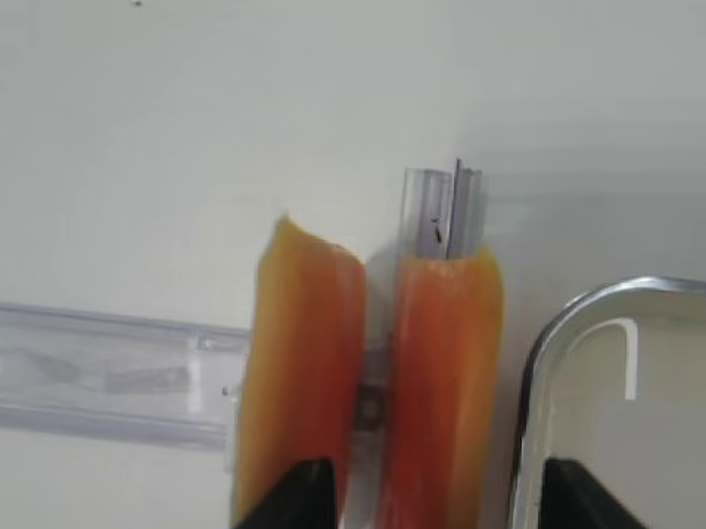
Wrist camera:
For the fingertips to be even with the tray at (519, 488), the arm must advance 0.065 m.
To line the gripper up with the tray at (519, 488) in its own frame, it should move 0.024 m right and 0.045 m down.
